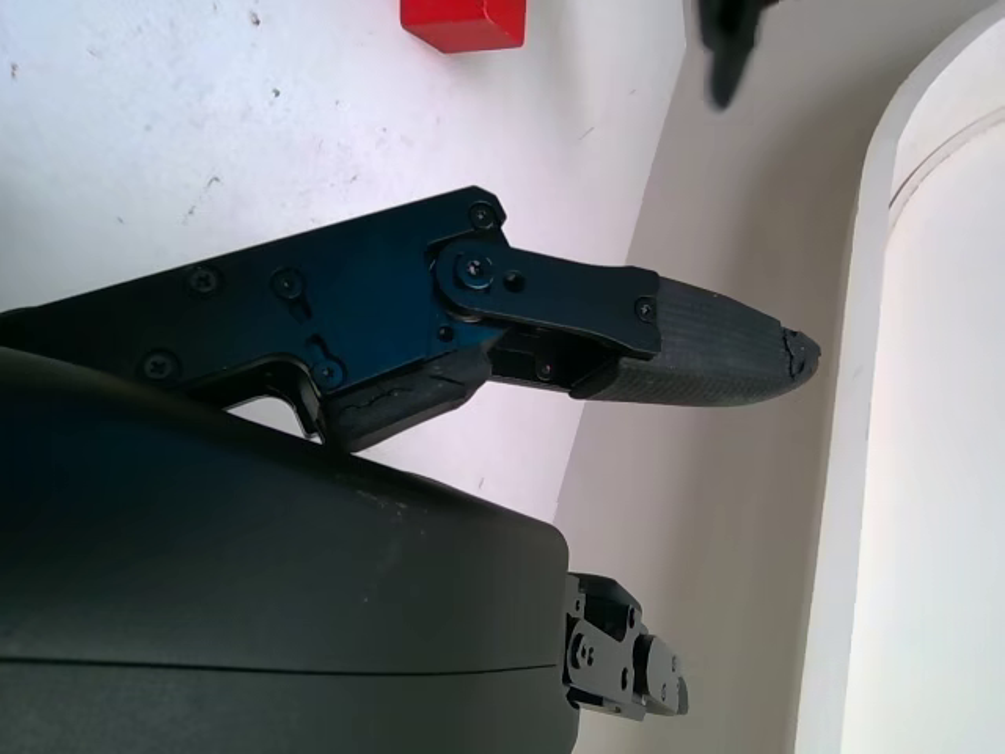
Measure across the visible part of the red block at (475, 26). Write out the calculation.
Real span ≈ 6.5 cm
Opposite edges: (402, 26), (525, 26)
Apparent span = 525 − 402 = 123 px
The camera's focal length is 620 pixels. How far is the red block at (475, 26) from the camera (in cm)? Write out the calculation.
Depth = focal length × real span ÷ apparent span = 620 × 6.5 ÷ 123 = 32.8 cm
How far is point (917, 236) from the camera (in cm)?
95.8
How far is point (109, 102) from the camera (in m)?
0.196
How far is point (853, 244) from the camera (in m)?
0.746
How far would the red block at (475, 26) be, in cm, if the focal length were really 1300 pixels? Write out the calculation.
Depth = focal length × real span ÷ apparent span = 1300 × 6.5 ÷ 123 = 68.7 cm
